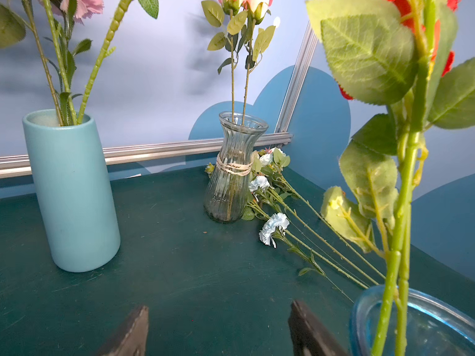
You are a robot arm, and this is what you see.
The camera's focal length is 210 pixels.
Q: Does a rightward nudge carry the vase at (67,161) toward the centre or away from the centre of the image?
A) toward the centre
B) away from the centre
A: A
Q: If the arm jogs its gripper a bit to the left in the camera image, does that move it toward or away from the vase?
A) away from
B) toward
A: B
